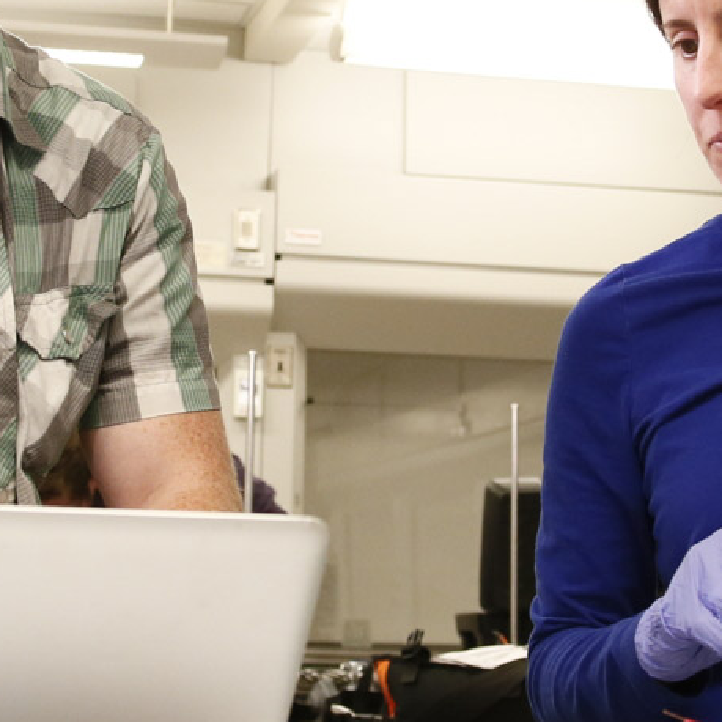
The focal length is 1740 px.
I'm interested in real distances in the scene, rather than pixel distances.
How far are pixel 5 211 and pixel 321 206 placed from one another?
12.8 ft

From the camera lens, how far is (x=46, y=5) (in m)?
5.48

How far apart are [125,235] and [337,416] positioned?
14.4 feet

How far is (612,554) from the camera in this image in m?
1.43

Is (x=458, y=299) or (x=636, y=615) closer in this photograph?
(x=636, y=615)

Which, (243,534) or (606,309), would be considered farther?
(606,309)

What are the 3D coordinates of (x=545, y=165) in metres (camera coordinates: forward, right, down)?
(5.50, 0.58, -0.62)

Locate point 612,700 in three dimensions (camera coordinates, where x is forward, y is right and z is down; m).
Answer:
(1.33, 0.19, 0.25)

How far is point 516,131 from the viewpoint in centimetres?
554

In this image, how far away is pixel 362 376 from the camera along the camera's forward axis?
5825 mm

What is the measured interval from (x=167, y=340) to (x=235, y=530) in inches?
24.8

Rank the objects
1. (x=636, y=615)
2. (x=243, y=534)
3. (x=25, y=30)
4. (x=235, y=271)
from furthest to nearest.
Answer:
(x=235, y=271), (x=25, y=30), (x=636, y=615), (x=243, y=534)

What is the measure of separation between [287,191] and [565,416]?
3.82m

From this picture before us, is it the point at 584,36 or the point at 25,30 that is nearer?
the point at 25,30

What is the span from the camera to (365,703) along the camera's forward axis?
3261 millimetres

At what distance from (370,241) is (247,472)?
1901 mm

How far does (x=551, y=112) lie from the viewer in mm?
5566

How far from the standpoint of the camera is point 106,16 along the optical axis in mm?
5575

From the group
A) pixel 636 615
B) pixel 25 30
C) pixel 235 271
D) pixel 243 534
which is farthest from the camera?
pixel 235 271

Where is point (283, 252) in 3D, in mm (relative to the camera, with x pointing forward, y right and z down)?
(5244, -233, -329)

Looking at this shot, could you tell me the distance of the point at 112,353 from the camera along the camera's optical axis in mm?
1403

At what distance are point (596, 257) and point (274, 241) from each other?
3.32 ft

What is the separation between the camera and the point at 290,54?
5503mm
